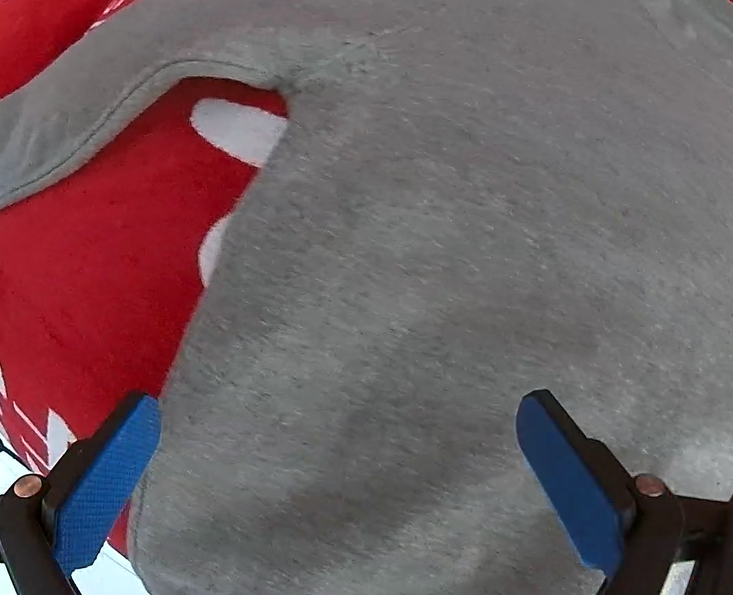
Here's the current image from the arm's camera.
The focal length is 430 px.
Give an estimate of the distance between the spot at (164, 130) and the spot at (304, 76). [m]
0.075 m
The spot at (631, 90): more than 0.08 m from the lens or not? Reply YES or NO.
YES
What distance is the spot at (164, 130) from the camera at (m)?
0.178 m
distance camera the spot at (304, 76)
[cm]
16.2 cm
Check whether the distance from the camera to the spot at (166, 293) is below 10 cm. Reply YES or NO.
NO
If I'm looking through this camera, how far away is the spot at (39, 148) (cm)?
18.8 cm
